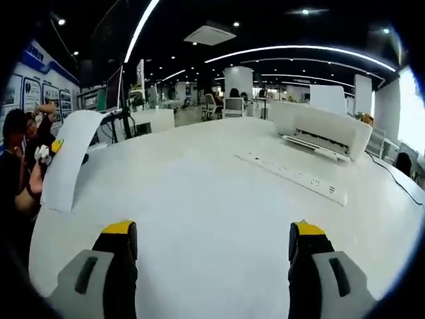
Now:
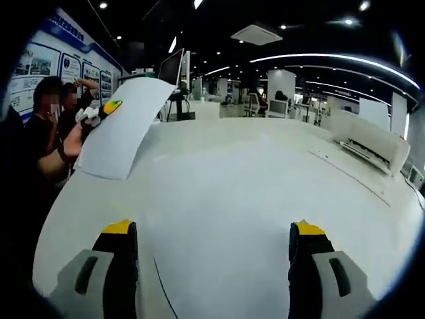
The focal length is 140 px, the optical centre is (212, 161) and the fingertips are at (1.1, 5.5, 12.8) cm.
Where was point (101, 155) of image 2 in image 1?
[54, 190]
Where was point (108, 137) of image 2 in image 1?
[57, 174]
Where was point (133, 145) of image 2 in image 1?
[72, 180]
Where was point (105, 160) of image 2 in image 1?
[57, 195]
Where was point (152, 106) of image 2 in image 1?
[84, 141]
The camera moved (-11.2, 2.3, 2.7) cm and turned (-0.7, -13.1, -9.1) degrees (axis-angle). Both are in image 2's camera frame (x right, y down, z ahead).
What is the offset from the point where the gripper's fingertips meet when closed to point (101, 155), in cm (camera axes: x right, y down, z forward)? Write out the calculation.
Same point in image 1: (54, 190)
Lens distortion: too large to triangulate
Depth ≈ 21.0 cm
Right of the camera ≈ -21.8 cm
Down from the camera ≈ -1.2 cm
From the fingertips = (right, down, depth) - fingertips = (-21.8, -1.2, 21.0) - (1.1, 5.5, 12.8) = (-22.9, -6.7, 8.2) cm
Would closing now pinch that exact spot? no
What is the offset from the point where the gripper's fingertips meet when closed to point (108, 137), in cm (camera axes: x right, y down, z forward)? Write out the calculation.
Same point in image 1: (57, 174)
Lens distortion: large, but it mostly cancels out here
With the camera's turn undone = (57, 174) rotated by (0.7, 13.1, 9.1) degrees = (115, 152)
Disparity in y = 152 - 137 = 15 px
Pixels from centre = 152 - 161 = -9 px
Depth = (focal length · move down - pixels from centre · move ahead) / disparity = (140 · 2.3 - (-9) · 2.7) / 15 = (322 - (-24.3)) / 15 = 346.3 / 15 = 23.1 cm
Right of the camera ≈ -21.8 cm
Down from the camera ≈ -4.9 cm
From the fingertips = (right, down, depth) - fingertips = (-21.8, -4.9, 23.1) - (1.1, 5.5, 12.8) = (-22.9, -10.4, 10.3) cm
Would closing now pinch that exact spot? no
